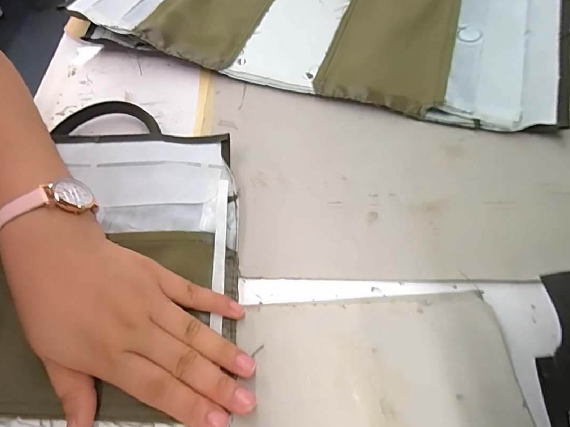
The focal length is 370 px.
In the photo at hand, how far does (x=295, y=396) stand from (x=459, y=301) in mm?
122

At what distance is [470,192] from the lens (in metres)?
0.307

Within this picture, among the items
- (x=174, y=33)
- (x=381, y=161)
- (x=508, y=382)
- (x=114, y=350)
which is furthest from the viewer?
(x=174, y=33)

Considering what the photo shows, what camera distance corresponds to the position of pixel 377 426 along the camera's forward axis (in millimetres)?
219

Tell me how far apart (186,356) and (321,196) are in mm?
159

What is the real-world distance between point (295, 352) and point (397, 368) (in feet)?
0.201

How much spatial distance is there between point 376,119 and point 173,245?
0.218 metres

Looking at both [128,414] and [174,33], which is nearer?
[128,414]

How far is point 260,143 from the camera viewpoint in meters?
0.333

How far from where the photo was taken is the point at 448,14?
42.2 centimetres

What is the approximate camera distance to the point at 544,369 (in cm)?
18.7

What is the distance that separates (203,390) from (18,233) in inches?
5.71

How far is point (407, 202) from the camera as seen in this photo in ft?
1.001

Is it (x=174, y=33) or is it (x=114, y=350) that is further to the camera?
(x=174, y=33)

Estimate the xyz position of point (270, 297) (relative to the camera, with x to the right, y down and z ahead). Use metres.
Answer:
(-0.011, 0.058, 0.259)

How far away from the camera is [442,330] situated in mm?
249

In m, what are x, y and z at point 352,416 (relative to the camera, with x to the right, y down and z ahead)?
(0.037, 0.116, 0.222)

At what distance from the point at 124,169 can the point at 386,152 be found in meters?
0.226

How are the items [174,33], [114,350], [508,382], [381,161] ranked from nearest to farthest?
1. [114,350]
2. [508,382]
3. [381,161]
4. [174,33]

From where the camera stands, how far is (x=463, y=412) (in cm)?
22.6

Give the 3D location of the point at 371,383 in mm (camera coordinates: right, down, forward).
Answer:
(50, 102, 232)

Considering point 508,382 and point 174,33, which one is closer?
point 508,382

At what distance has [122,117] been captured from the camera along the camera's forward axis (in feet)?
1.116
